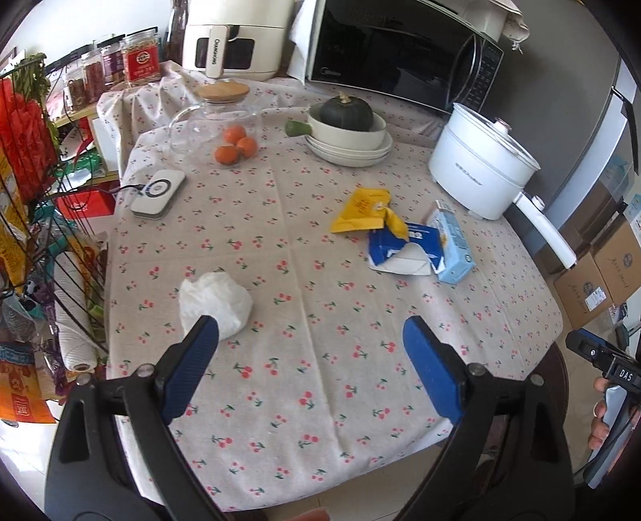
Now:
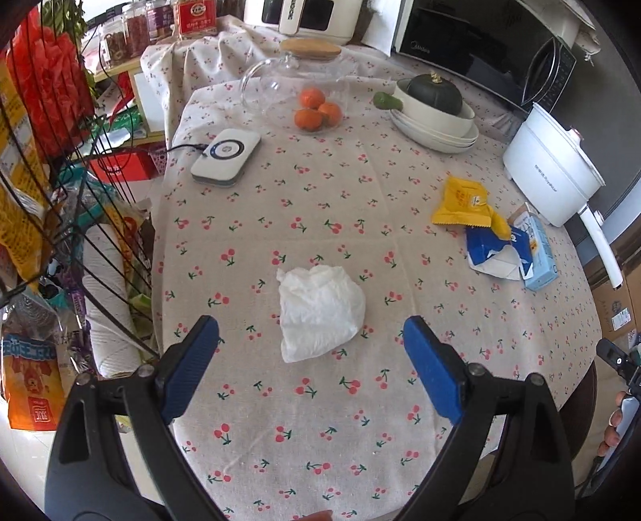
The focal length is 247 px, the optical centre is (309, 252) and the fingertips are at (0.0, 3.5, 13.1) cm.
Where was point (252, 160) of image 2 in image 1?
[177, 195]
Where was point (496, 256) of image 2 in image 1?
[398, 254]
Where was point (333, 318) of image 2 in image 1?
[217, 311]
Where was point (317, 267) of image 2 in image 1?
[206, 274]
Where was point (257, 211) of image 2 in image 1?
[176, 236]
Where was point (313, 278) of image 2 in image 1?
[201, 281]
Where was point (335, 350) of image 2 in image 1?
[228, 341]
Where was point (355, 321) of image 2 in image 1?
[237, 315]
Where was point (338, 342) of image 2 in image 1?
[227, 333]
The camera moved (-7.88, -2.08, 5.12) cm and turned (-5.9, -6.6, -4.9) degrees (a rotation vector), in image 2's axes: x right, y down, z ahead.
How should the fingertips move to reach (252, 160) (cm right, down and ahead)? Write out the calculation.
Same point in image 1: (177, 195)
Lens distortion: too large to triangulate
Depth ≈ 28.0 cm
Right of the camera ≈ -7.0 cm
Down from the camera ≈ -11.3 cm
From the fingertips = (right, down, depth) - fingertips = (-7.0, -11.3, 28.0) - (0.0, 3.5, 13.1) = (-7.0, -14.8, 14.9) cm
If I closed now, would that point be between the fingertips? no
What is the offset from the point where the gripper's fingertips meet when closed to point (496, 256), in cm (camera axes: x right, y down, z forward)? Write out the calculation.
Same point in image 1: (398, 254)
Lens distortion: too large to triangulate
Depth ≈ 23.9 cm
Right of the camera ≈ 22.9 cm
Down from the camera ≈ 0.4 cm
From the fingertips = (right, down, depth) - fingertips = (22.9, 0.4, 23.9) - (0.0, 3.5, 13.1) = (22.9, -3.1, 10.8) cm
If I closed now, would that point be between the fingertips? no
